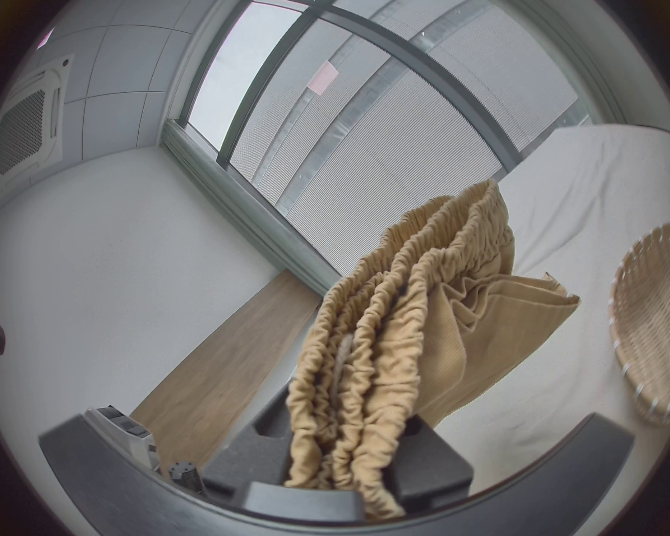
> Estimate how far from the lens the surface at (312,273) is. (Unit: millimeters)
1401 millimetres
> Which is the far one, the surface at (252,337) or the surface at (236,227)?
The surface at (236,227)
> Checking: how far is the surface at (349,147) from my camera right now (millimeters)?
1064 millimetres
